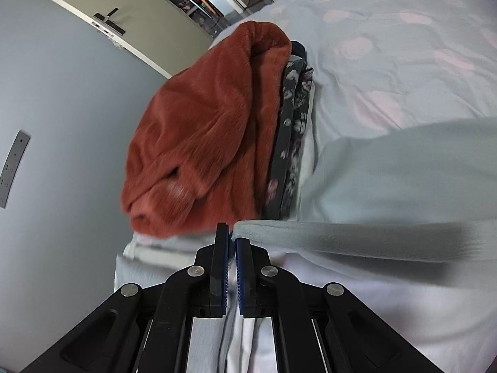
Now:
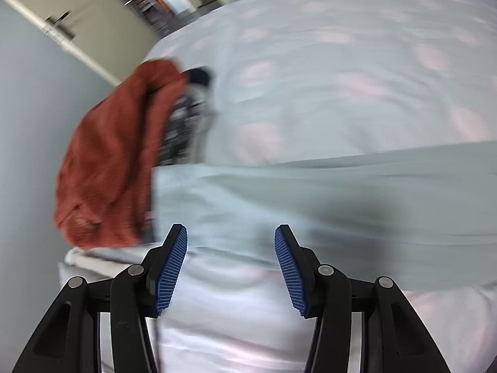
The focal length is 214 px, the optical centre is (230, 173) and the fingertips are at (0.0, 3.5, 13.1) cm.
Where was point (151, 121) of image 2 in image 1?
[264, 79]
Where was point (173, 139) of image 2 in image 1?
[292, 100]
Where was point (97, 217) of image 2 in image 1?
[201, 186]
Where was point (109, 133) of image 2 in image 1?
[215, 86]
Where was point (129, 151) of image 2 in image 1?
[247, 105]
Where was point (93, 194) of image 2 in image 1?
[202, 153]
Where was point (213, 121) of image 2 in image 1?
[319, 92]
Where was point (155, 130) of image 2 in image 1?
[271, 88]
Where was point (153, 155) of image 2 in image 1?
[274, 115]
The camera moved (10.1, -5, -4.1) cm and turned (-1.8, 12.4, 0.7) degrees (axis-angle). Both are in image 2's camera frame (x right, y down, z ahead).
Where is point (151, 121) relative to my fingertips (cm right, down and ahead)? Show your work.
Match in image 1: (264, 79)
Lens distortion: too large to triangulate
Estimated depth ≈ 28.7 cm
Right of the camera ≈ -11.4 cm
Down from the camera ≈ -7.4 cm
Offset = (right, down, depth) - fingertips = (-11.4, -7.4, 28.7) - (0.0, 3.5, 13.1) = (-11.4, -10.9, 15.6) cm
Between the fingers? no
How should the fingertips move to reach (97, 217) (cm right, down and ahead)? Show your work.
Match in image 1: (201, 186)
Lens distortion: too large to triangulate
Estimated depth ≈ 22.8 cm
Right of the camera ≈ -16.9 cm
Down from the camera ≈ 5.6 cm
Offset = (right, down, depth) - fingertips = (-16.9, 5.6, 22.8) - (0.0, 3.5, 13.1) = (-16.9, 2.1, 9.7) cm
Between the fingers? no
